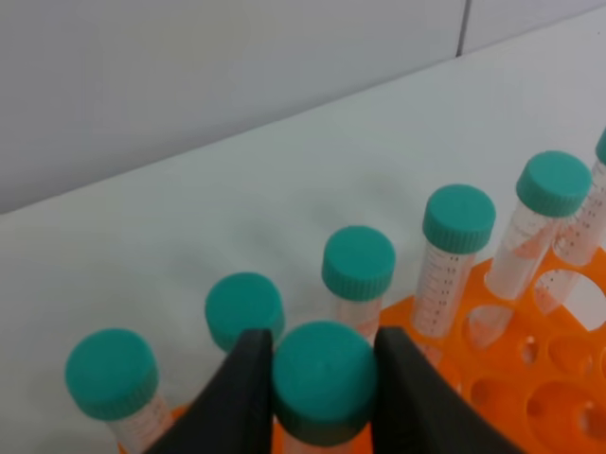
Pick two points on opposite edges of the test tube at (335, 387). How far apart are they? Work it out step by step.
Physical span ≈ 1.8 cm
Edge pixels: (274, 387), (376, 387)
Span in the image = 376 - 274 = 102 px
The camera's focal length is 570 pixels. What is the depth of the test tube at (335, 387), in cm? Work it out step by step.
Depth = focal length × physical span / span in the image = 570 × 1.8 / 102 = 10.1 cm
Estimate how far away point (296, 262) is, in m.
0.357
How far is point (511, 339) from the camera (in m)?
0.269
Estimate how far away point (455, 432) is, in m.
0.076
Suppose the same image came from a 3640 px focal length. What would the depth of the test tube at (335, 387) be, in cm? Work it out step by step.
Depth = focal length × physical span / span in the image = 3640 × 1.8 / 102 = 64.2 cm
